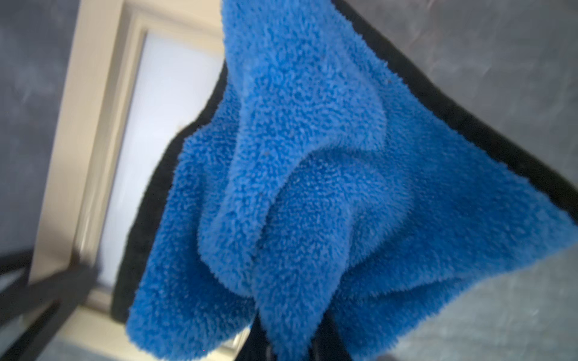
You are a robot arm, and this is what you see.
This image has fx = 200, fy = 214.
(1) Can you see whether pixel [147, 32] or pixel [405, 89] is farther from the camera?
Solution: Pixel [147, 32]
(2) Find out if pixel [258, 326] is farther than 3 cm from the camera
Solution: Yes
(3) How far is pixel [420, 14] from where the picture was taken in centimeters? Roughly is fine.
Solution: 11 cm
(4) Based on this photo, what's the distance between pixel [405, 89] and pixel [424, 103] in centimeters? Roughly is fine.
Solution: 1 cm
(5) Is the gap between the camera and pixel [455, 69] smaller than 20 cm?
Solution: Yes
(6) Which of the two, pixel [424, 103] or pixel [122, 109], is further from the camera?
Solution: Pixel [122, 109]
